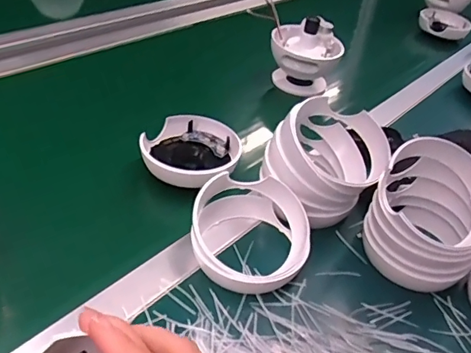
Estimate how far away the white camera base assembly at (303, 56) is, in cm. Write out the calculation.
Edge pixels: (308, 16), (308, 97)
True span ≈ 13.1 cm
Span in the image = 97 - 16 = 81 px
Focal length ≈ 470 px
Distance from the camera = focal length × true span / span in the image = 470 × 13.1 / 81 = 76.0 cm
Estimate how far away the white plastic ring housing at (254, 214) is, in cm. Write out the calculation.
Edge pixels: (260, 178), (259, 294)
True span ≈ 11.6 cm
Span in the image = √((260 - 259)² + (294 - 178)²) = 116 px
Distance from the camera = focal length × true span / span in the image = 470 × 11.6 / 116 = 47.0 cm
